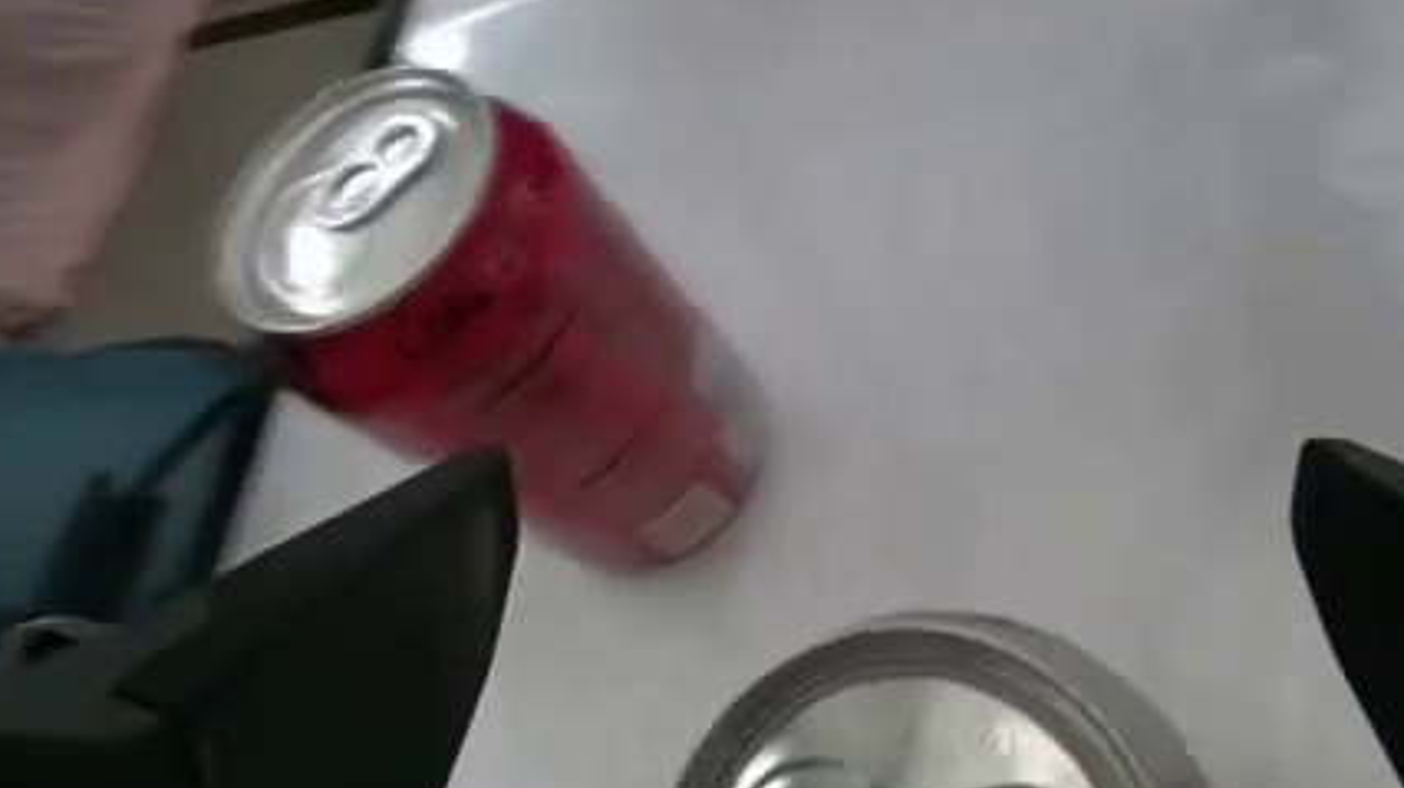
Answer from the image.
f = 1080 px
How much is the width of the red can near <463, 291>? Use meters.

About 0.056 meters.

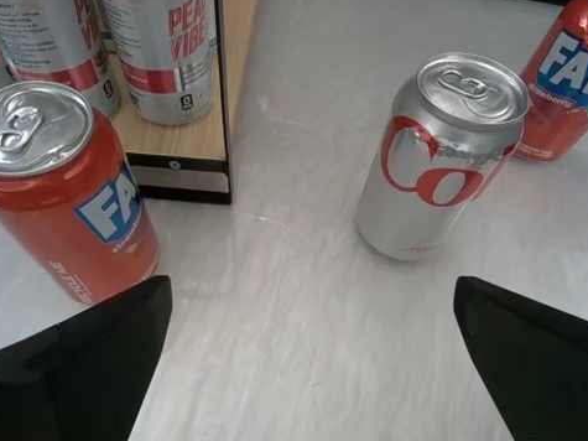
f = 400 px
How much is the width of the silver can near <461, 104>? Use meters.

About 0.061 meters.

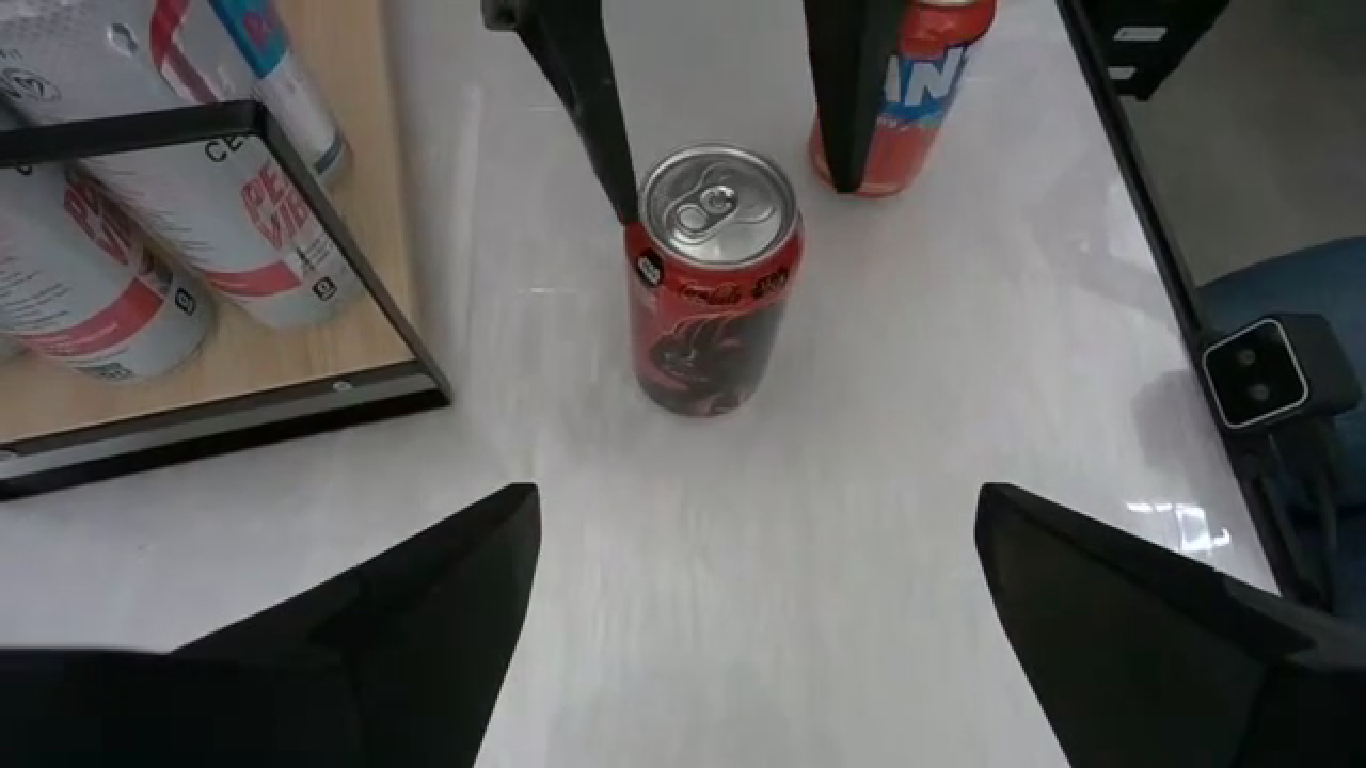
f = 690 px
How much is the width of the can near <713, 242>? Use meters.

About 0.058 meters.

